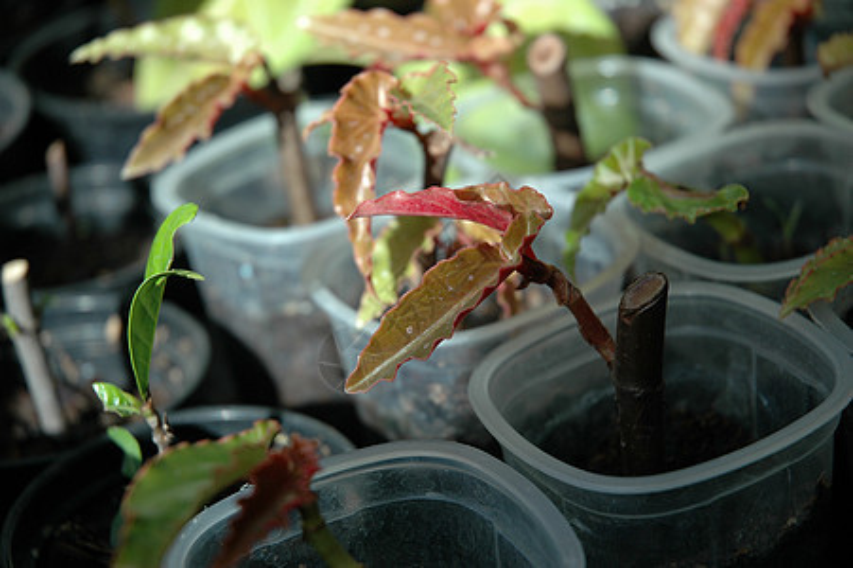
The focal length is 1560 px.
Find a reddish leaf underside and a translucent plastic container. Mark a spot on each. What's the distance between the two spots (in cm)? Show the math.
Reddish leaf underside: pixel (451, 275), depth ≈ 40.0 cm
Translucent plastic container: pixel (456, 356), depth ≈ 46.4 cm
Gap in the image plane ≈ 2.4 cm
Depth gap = 46.4 - 40.0 = 6.4 cm
Distance = √(gap in the image plane² + depth gap²) = √(2.4² + 6.4²) = 6.8 cm
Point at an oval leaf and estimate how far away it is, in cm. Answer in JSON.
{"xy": [174, 40], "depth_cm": 53.1}
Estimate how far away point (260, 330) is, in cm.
57.7
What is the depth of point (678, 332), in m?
0.46
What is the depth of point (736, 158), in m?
0.53
